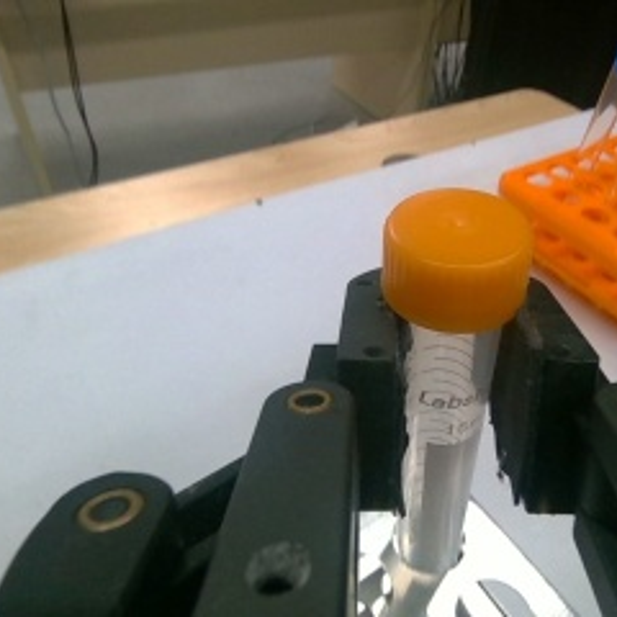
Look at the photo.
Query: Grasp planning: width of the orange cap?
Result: 22 mm
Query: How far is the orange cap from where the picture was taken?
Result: 80 mm
